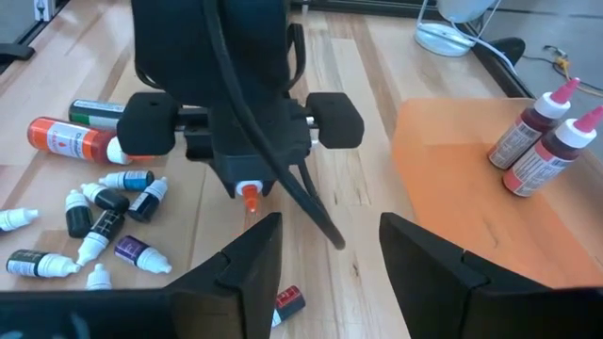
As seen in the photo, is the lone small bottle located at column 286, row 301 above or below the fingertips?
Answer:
The lone small bottle located at column 286, row 301 appears below the fingertips in the photo.
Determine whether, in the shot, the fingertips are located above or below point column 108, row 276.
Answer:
The fingertips appear above point column 108, row 276 in the shot.
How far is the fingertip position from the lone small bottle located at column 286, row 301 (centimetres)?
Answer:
Something like 15.4 cm.
